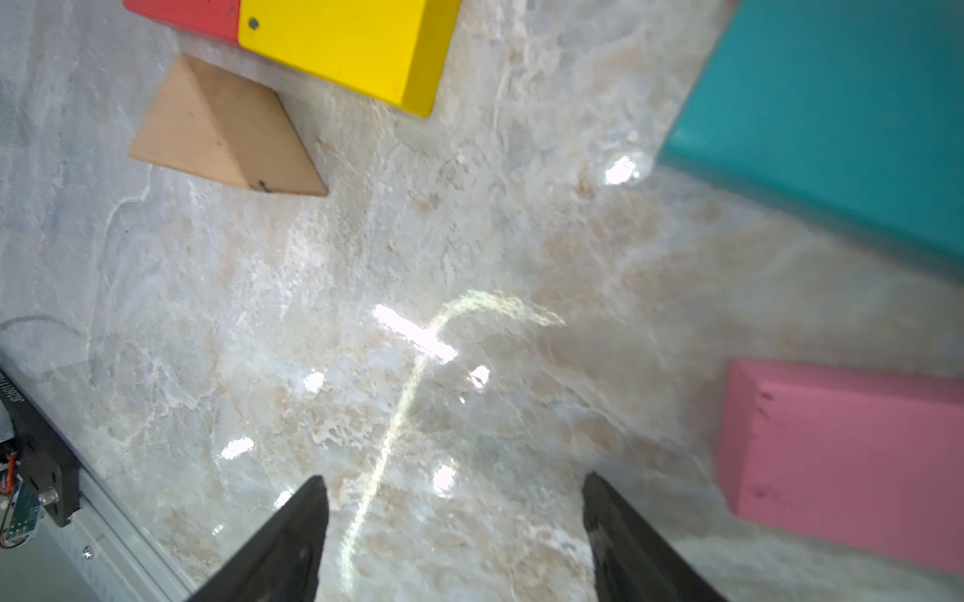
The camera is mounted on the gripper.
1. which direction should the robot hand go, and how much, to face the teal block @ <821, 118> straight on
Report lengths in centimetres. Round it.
6 to the right, then 9 up
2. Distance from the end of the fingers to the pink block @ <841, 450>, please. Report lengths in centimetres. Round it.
8
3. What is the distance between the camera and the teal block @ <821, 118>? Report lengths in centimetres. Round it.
6
